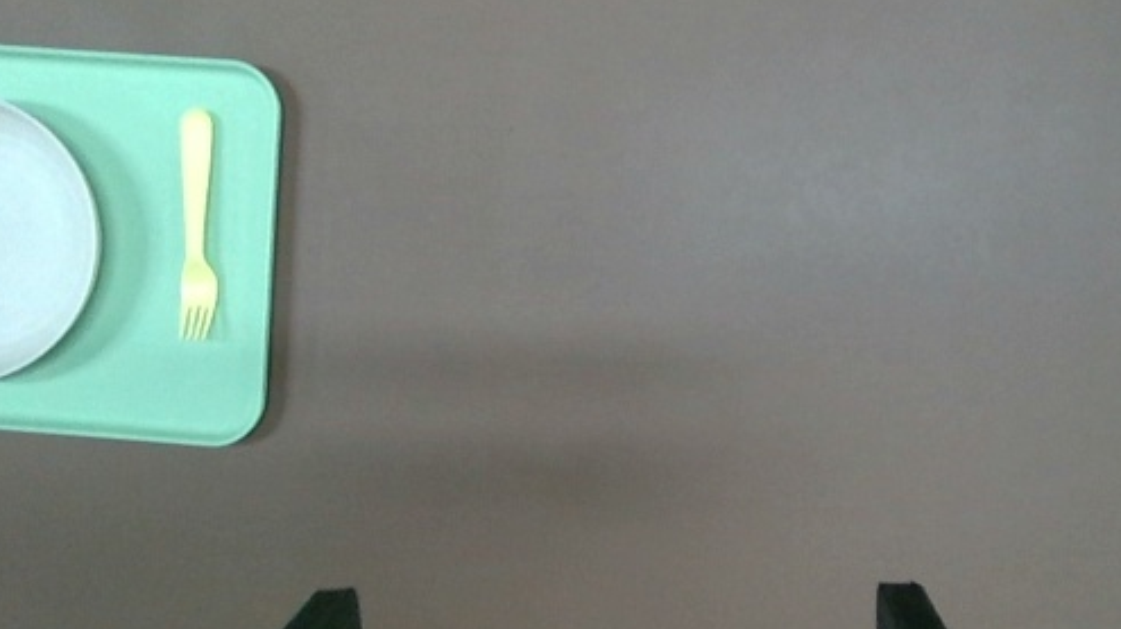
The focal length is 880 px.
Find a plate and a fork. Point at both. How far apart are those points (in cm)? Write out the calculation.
Plate: at (21, 202), depth: about 60.7 cm
Fork: at (198, 127), depth: about 60.2 cm
Offset across the image: about 13.8 cm
Depth offset = 60.7 - 60.2 = 0.5 cm
Total distance = sqrt(offset across the image^2 + depth offset^2) = sqrt(13.8^2 + 0.5^2) = 13.8 cm
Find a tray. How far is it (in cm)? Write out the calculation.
Location: (121, 378)
Edge pixels: (96, 434), (116, 55)
Span in the image = sqrt((116 - 96)^2 + (434 - 55)^2) = 380 px
True span: about 26.7 cm
Distance = focal length * true span / span in the image = 880 * 26.7 / 380 = 61.8 cm
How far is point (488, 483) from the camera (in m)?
0.61
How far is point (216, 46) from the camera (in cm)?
60.4
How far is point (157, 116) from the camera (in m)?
0.60
